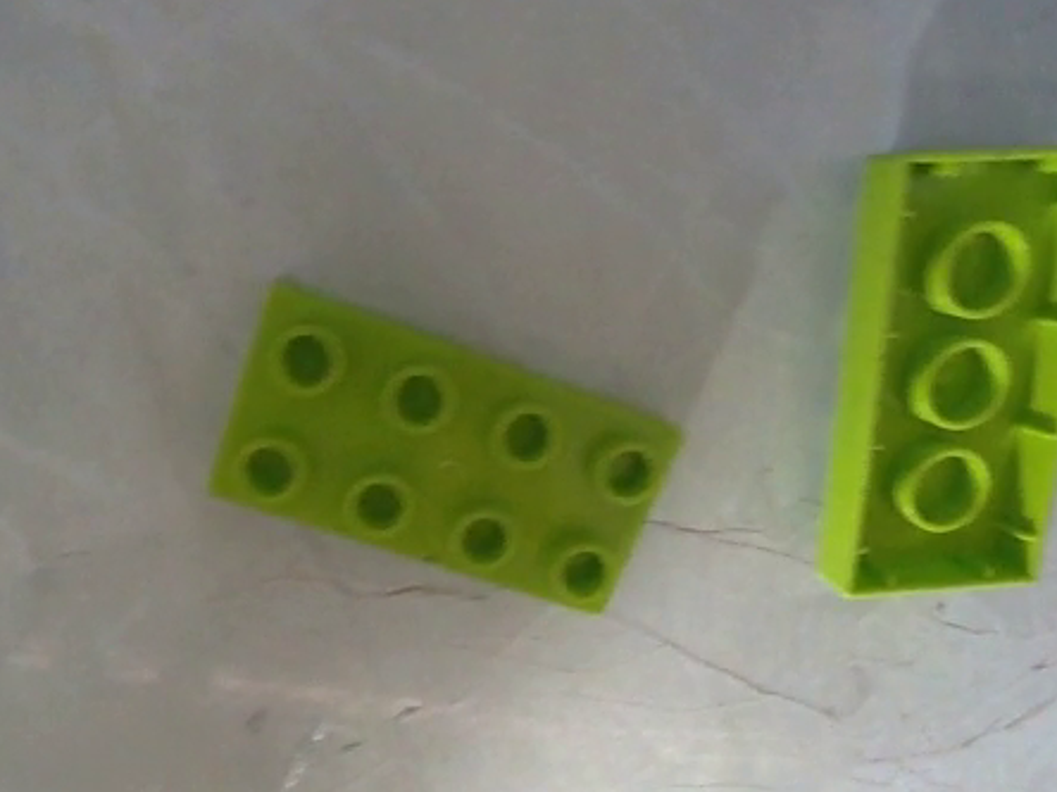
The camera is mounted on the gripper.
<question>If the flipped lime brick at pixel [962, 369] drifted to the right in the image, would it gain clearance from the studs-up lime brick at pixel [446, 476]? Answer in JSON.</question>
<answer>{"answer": "yes"}</answer>
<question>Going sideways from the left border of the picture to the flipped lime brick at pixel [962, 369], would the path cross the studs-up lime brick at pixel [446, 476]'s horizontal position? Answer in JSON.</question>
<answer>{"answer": "yes"}</answer>
